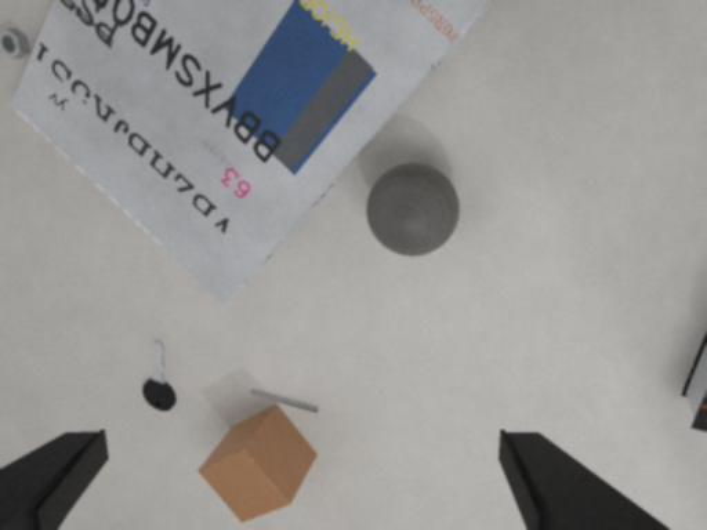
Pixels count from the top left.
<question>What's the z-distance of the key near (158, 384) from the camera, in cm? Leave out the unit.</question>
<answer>36.3</answer>
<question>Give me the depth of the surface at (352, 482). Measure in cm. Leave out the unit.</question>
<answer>34.7</answer>
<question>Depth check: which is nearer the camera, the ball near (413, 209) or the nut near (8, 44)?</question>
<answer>ball</answer>
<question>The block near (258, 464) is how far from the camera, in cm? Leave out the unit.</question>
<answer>30.8</answer>
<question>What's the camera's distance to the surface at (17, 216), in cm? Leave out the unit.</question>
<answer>34.8</answer>
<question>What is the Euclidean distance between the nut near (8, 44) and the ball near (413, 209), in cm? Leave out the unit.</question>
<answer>23.6</answer>
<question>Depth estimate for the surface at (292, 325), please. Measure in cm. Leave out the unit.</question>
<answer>31.3</answer>
